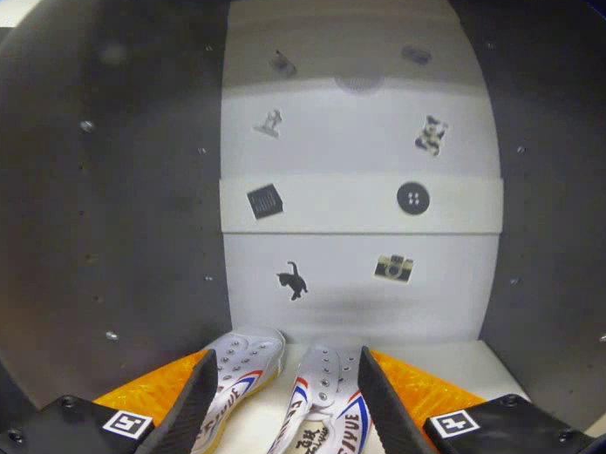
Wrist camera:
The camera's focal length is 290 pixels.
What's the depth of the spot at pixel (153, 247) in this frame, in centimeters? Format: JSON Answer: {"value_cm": 21.0}
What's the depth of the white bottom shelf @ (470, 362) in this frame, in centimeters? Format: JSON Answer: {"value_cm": 25.0}
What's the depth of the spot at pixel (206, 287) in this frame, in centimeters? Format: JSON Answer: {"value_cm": 29.3}
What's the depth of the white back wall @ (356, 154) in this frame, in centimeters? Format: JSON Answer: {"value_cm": 30.8}
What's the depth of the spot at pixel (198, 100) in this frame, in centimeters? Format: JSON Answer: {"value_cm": 27.5}
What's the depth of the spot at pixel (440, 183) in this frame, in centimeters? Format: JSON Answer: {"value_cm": 29.4}
